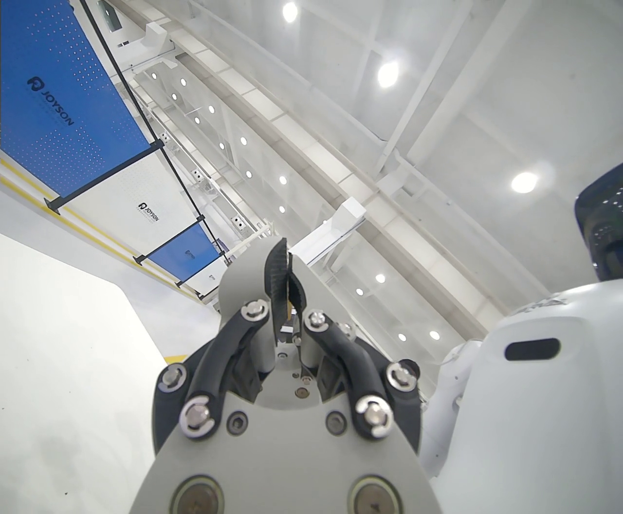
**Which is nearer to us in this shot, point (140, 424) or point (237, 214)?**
Point (140, 424).

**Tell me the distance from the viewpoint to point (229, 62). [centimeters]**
About 524 centimeters from the camera.

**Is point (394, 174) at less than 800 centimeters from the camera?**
Yep.

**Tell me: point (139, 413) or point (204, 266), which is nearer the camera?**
Point (139, 413) sits closer.

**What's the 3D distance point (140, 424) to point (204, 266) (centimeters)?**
Around 441 centimeters.

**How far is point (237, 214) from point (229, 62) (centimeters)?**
Straight line: 374 centimeters.

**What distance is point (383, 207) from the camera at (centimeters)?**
I'd say 430 centimeters.

